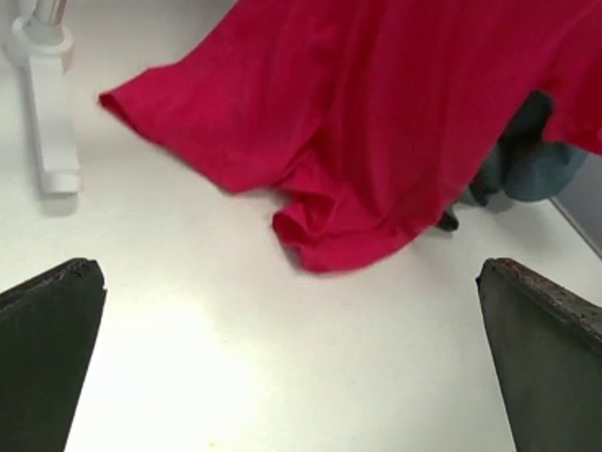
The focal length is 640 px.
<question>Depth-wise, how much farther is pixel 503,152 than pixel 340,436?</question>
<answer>23.3 cm</answer>
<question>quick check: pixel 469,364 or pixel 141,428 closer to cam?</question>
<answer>Pixel 141,428</answer>
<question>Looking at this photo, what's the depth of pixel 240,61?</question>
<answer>69.3 cm</answer>
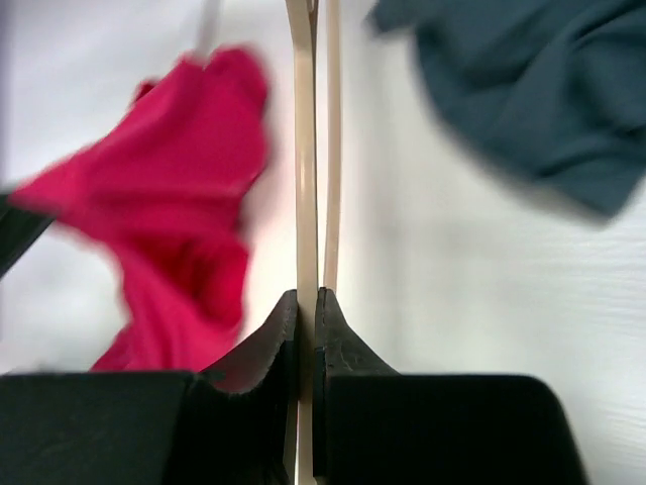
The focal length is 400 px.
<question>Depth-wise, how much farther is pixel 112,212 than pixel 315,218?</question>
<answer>16.8 cm</answer>
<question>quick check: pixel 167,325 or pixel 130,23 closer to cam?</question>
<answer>Pixel 167,325</answer>
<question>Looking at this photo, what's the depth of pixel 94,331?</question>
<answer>54.2 cm</answer>
